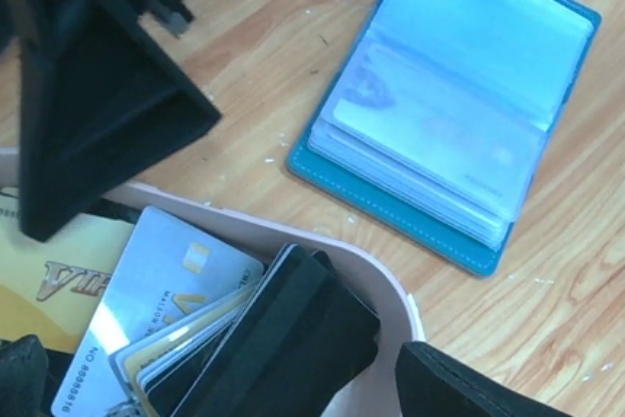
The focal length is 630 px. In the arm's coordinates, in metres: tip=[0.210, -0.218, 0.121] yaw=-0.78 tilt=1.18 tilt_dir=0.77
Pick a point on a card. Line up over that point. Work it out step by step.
Card: pixel (21, 288)
Where the gripper would land: (206, 390)
Error right in the picture ≈ -0.070 m
Error up in the picture ≈ 0.036 m
Picture right, in the arm's axes = (cos(yaw), sin(yaw)) = (cos(-0.78), sin(-0.78)) = (0.711, -0.703)
Picture up, in the arm's axes = (-sin(yaw), cos(yaw)) = (0.703, 0.711)
Move = error right × picture right + error up × picture up = -0.070 × (0.711, -0.703) + 0.036 × (0.703, 0.711) = (-0.024, 0.075) m
Target = tip + move = (0.210, -0.218) + (-0.024, 0.075) = (0.186, -0.143) m
Distance to move = √((-0.024)² + 0.075²) = 0.079 m
Lined up before moving (within 0.02 m)? 0.079 ≥ 0.02, so no
